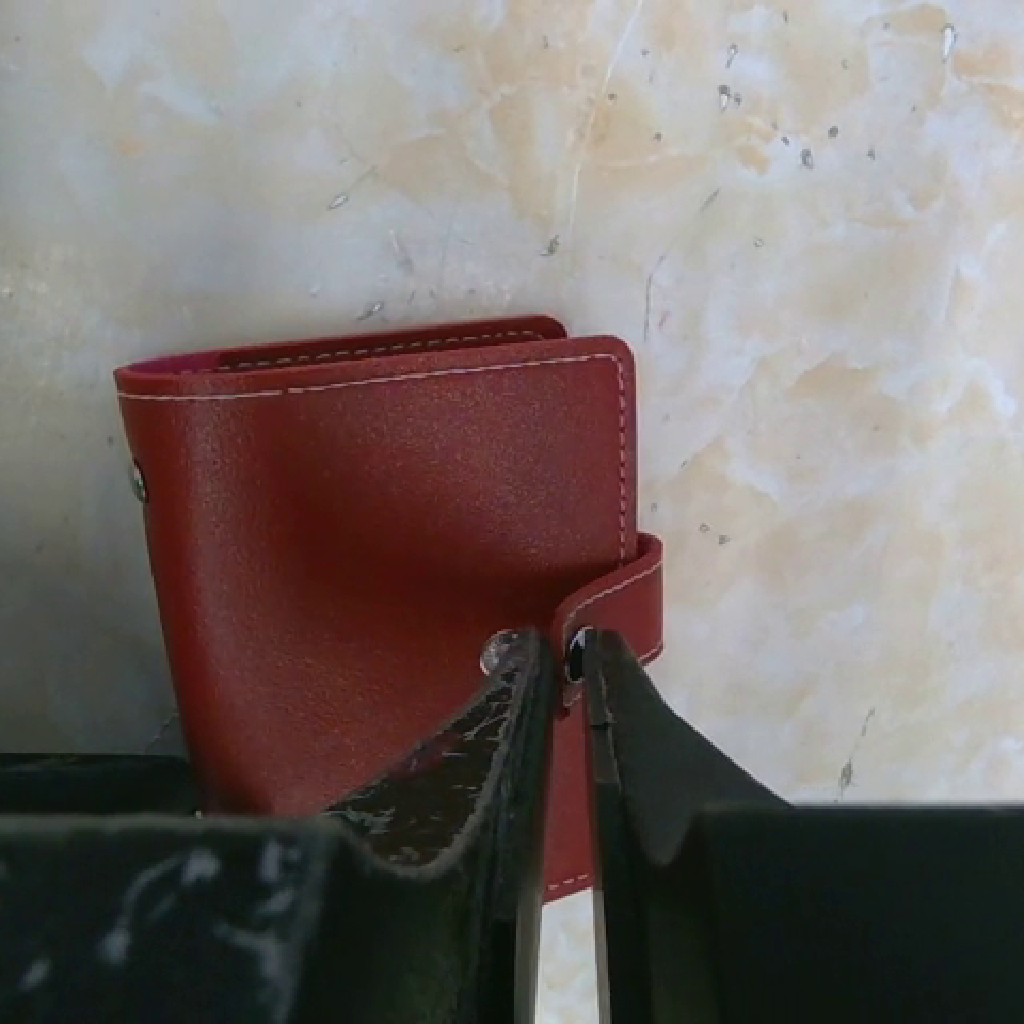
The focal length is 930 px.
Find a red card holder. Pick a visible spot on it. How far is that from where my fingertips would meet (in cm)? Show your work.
Where the fingertips would meet: pixel (571, 645), depth ≈ 14.9 cm
Red card holder: pixel (391, 478), depth ≈ 14.3 cm
Forward = object depth - fingertip depth = 14.3 - 14.9 = -0.6 cm
Right of the fingertips ≈ -2.8 cm
Down from the fingertips ≈ -2.7 cm
Straight-line distance = √(forward² + right² + down²) = √((-0.6)² + (-2.8)² + (-2.7)²) = 3.9 cm
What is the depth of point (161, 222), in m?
0.136
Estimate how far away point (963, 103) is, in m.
0.187
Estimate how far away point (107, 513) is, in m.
0.144
